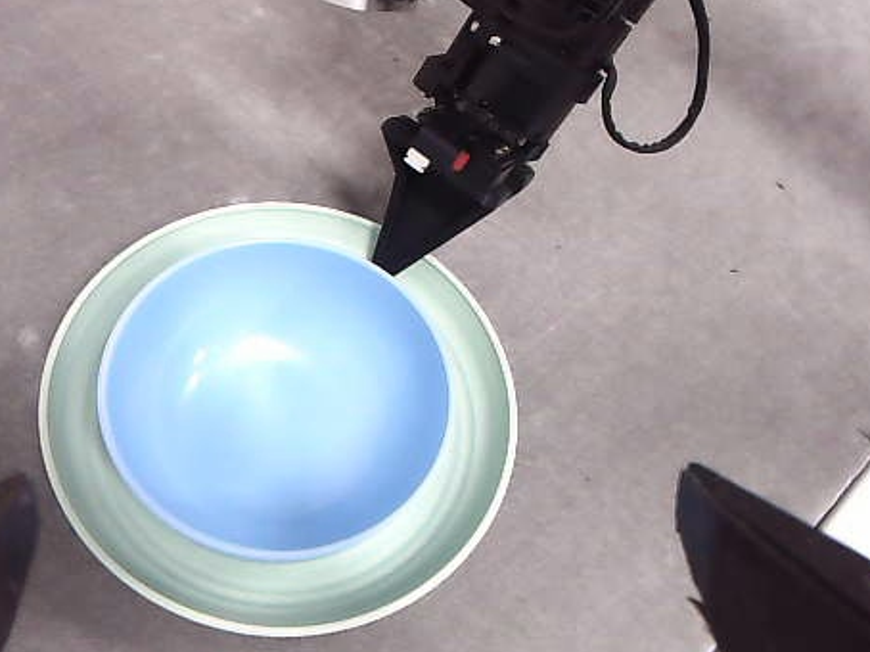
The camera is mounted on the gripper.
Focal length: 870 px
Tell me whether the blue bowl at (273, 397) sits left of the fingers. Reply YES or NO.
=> YES.
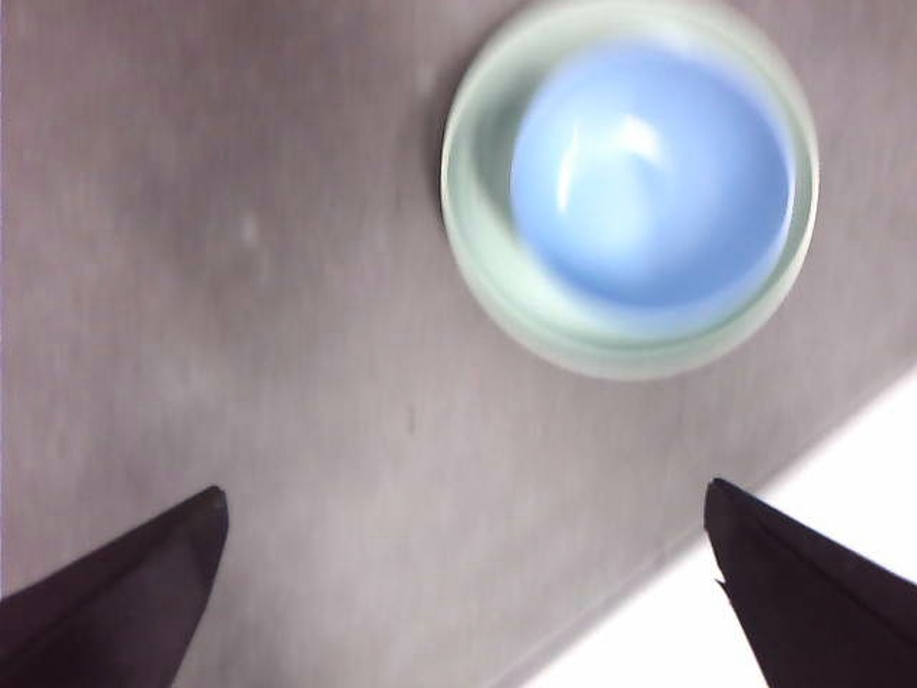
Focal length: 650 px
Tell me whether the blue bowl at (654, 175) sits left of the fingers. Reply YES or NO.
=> NO.
